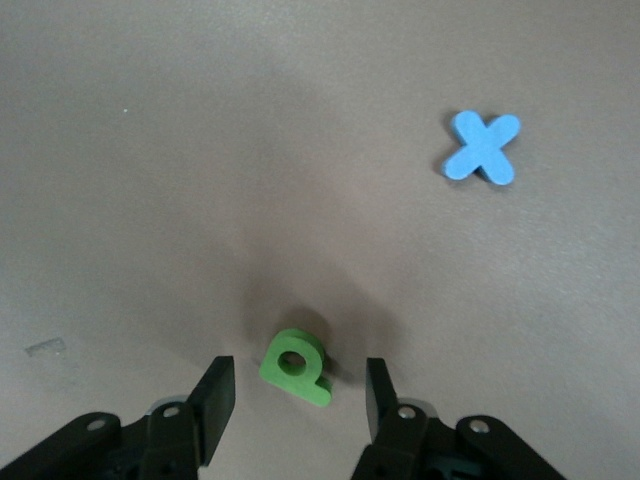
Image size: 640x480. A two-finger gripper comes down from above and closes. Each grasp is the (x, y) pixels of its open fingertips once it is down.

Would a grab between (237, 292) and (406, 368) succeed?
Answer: No

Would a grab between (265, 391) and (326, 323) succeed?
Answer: Yes

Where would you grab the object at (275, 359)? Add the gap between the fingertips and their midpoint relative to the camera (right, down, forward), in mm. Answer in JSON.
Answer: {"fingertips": [[280, 405], [330, 315]], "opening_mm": 47, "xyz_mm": [-8, 49, 161]}

